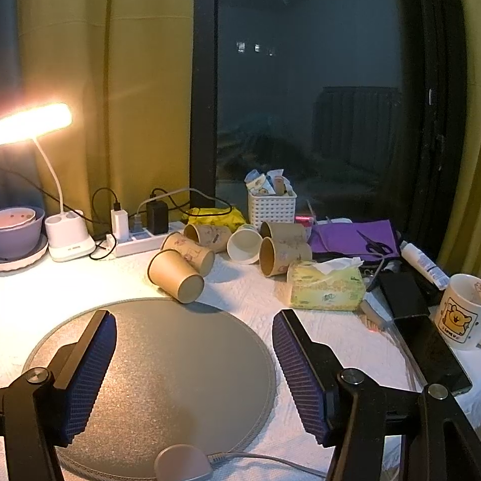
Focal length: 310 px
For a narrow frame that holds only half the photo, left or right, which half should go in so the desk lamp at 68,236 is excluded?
Right.
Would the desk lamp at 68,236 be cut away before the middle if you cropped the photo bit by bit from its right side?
No.
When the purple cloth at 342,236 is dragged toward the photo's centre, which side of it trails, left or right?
Right.
